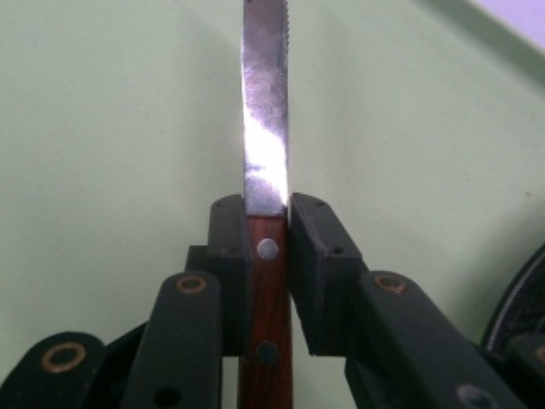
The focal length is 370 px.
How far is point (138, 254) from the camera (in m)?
0.158
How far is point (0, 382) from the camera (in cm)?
14.7
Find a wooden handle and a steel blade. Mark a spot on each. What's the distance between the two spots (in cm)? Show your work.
Wooden handle: pixel (264, 367), depth ≈ 8.8 cm
Steel blade: pixel (264, 43), depth ≈ 9.5 cm
Difference across the image ≈ 8.0 cm
Depth difference = 9.5 − 8.8 = 0.7 cm
Total distance = √(difference across the image² + depth difference²) = √(8.0² + 0.7²) = 8.0 cm
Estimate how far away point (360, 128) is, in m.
0.166
